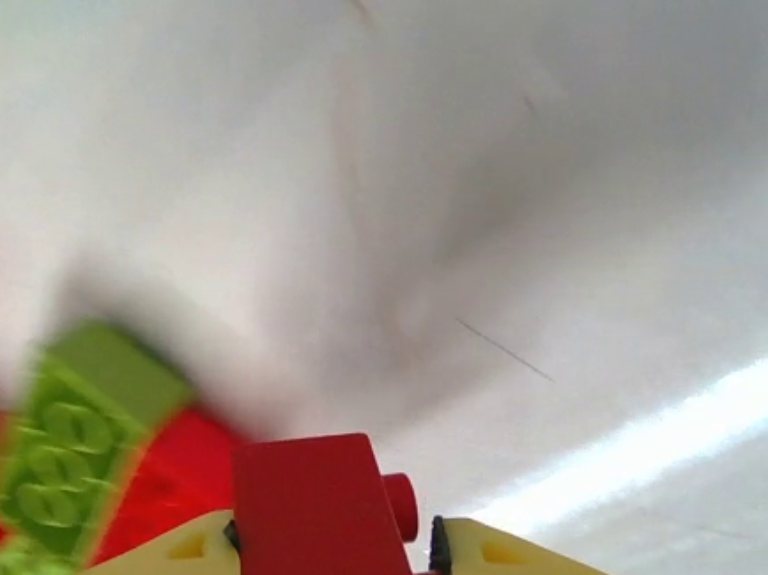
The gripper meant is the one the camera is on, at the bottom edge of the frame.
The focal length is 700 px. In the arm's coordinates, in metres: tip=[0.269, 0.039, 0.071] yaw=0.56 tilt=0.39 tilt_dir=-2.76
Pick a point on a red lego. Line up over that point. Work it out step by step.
Red lego: at (317, 565)
Going straight down, the gripper lands at: (454, 370)
Gap right in the picture: about 0.002 m
Gap up in the picture: about 0.011 m (as if seen from straight overhead; perspective puts the point's pixel below the landing spot)
Picture right, in the arm's axes = (cos(yaw), sin(yaw)) = (cos(0.56), sin(0.56)) = (0.847, 0.531)
Picture up, in the arm's axes = (-sin(yaw), cos(yaw)) = (-0.531, 0.847)
Move = gap right * picture right + gap up * picture up = 0.002 * (0.847, 0.531) + 0.011 * (-0.531, 0.847) = (-0.004, 0.010) m
New position = tip + move = (0.269, 0.039) + (-0.004, 0.010) = (0.265, 0.049) m
Length of the move = sqrt((-0.004)^2 + 0.010^2) = 0.011 m
Lined up already (within 0.02 m)? 0.011 < 0.02, so yes
